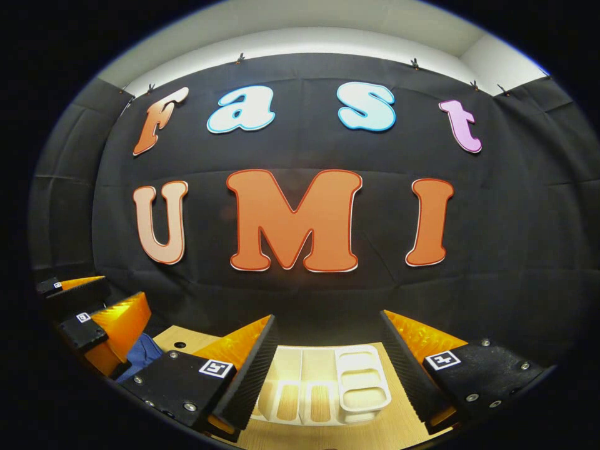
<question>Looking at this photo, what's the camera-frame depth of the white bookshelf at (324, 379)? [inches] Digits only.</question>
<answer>15.9</answer>
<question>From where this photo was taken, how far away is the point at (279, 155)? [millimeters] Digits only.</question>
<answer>515</answer>
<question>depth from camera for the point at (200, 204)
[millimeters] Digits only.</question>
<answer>524</answer>
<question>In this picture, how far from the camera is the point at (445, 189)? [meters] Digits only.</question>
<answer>0.505</answer>
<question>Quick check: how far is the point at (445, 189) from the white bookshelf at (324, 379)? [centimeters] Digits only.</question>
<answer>75.6</answer>
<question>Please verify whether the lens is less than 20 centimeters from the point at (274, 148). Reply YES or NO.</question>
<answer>NO.</answer>
